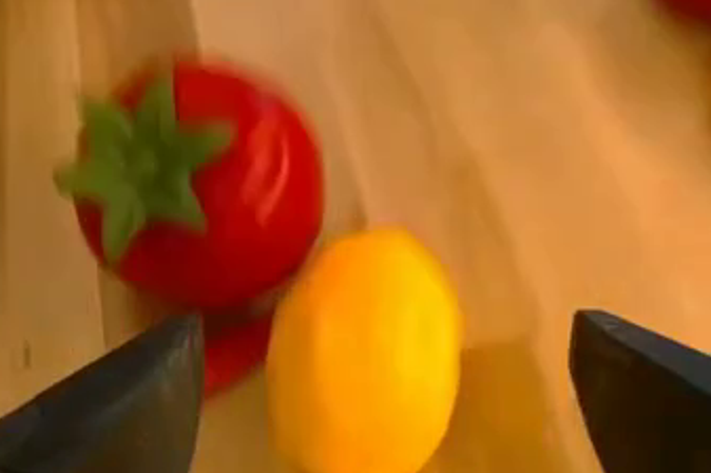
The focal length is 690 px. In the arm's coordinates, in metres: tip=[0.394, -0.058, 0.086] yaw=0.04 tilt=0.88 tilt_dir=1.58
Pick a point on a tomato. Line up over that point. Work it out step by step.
Tomato: pixel (195, 178)
Going straight down, the gripper lands at: (372, 421)
Gap right in the picture ≈ -0.042 m
Gap up in the picture ≈ 0.052 m
Picture right, in the arm's axes = (cos(yaw), sin(yaw)) = (cos(0.04), sin(0.04)) = (0.999, 0.040)
Picture up, in the arm's axes = (-sin(yaw), cos(yaw)) = (-0.040, 0.999)
Move = gap right · picture right + gap up · picture up = -0.042 · (0.999, 0.040) + 0.052 · (-0.040, 0.999) = (-0.044, 0.050) m
Target = tip + move = (0.394, -0.058) + (-0.044, 0.050) = (0.350, -0.008) m
Distance to move = √((-0.044)² + 0.050²) = 0.067 m
Lined up before moving (within 0.02 m)? 0.067 ≥ 0.02, so no
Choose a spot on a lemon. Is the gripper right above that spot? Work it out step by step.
Lemon: pixel (366, 360)
Going straight down, the gripper lands at: (372, 421)
Gap right in the picture ≈ -0.001 m
Gap up in the picture ≈ 0.013 m
Picture right, in the arm's axes = (cos(yaw), sin(yaw)) = (cos(0.04), sin(0.04)) = (0.999, 0.040)
Picture up, in the arm's axes = (-sin(yaw), cos(yaw)) = (-0.040, 0.999)
Move = gap right · picture right + gap up · picture up = -0.001 · (0.999, 0.040) + 0.013 · (-0.040, 0.999) = (-0.002, 0.013) m
Target = tip + move = (0.394, -0.058) + (-0.002, 0.013) = (0.392, -0.045) m
Distance to move = √((-0.002)² + 0.013²) = 0.013 m
Lined up (within 0.02 m)? 0.013 < 0.02, so yes
